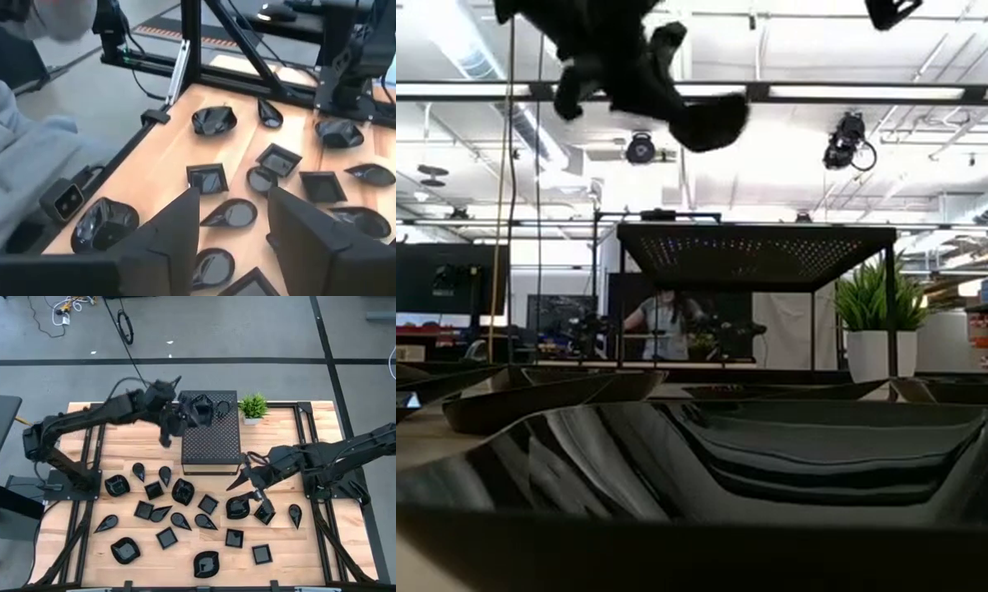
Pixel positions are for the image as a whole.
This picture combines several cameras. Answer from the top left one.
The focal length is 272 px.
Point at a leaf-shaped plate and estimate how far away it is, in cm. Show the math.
Pixel: (230, 214)
Edges: (210, 213), (256, 213)
Apparent span = 256 - 210 = 46 px
Physical span ≈ 7.0 cm
Depth = focal length × physical span / apparent span = 272 × 7.0 / 46 = 41.4 cm
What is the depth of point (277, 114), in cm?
57.8
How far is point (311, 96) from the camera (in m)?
0.624
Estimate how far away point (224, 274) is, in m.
0.339
